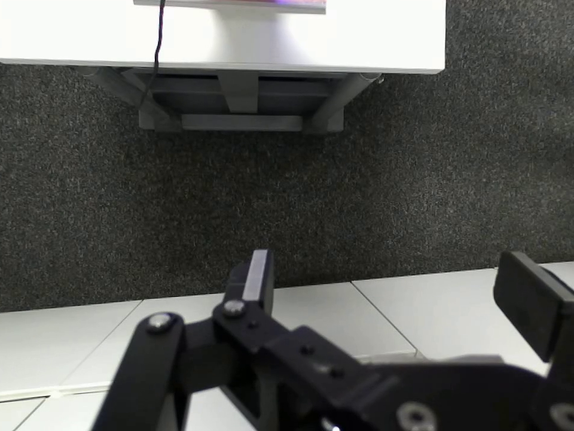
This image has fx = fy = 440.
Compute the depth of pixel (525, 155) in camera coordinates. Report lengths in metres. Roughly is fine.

1.33 m.

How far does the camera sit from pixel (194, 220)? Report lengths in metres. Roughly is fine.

1.25 m.

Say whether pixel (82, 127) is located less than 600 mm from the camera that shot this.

No.

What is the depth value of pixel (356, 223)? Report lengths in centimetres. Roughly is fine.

130 cm.

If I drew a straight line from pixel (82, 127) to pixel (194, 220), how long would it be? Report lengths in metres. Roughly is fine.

0.37 m.

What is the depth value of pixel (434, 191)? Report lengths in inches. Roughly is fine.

52 in.

